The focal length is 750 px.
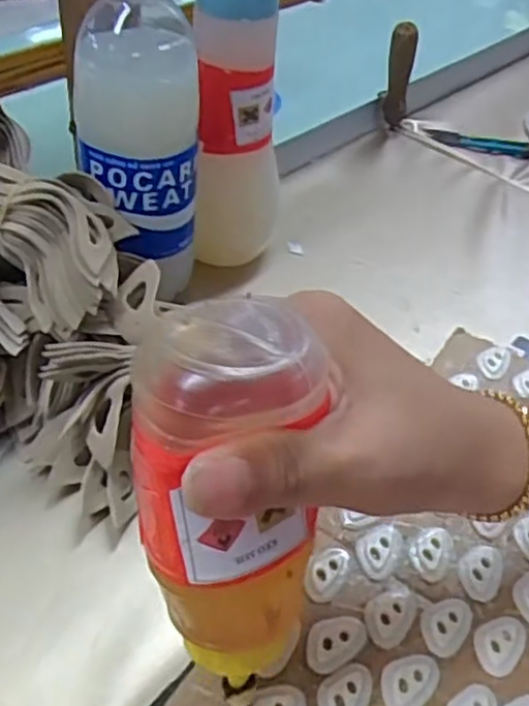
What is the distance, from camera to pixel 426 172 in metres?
0.618

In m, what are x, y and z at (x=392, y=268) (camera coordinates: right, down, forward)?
(0.087, -0.058, 0.509)

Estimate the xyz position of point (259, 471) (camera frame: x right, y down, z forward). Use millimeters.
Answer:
(-1, 30, 188)

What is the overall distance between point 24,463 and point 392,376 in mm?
214

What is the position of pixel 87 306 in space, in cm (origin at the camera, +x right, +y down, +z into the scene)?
(-8.6, -2.2, 35.9)

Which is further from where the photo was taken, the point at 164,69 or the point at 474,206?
the point at 474,206

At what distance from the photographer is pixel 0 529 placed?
33.9 centimetres

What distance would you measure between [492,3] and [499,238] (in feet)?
2.031

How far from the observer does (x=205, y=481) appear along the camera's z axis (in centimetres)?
18.0

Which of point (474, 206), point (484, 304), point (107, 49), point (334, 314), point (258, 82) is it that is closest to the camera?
point (334, 314)

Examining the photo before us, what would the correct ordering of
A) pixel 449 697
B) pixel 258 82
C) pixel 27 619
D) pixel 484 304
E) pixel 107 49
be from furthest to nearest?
pixel 484 304
pixel 258 82
pixel 107 49
pixel 27 619
pixel 449 697

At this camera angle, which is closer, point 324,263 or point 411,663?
point 411,663

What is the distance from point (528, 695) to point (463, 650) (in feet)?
0.085

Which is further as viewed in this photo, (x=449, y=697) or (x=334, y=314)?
(x=449, y=697)

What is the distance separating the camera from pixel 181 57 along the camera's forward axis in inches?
14.54

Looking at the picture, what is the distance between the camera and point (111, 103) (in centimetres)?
37.0

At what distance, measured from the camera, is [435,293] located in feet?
1.611

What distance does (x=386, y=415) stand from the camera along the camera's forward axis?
0.715 ft

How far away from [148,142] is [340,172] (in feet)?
0.819

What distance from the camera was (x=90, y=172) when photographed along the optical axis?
38.8 centimetres

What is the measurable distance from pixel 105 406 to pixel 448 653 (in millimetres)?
180

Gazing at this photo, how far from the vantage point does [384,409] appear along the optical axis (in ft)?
0.718

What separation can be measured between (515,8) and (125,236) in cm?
85.2
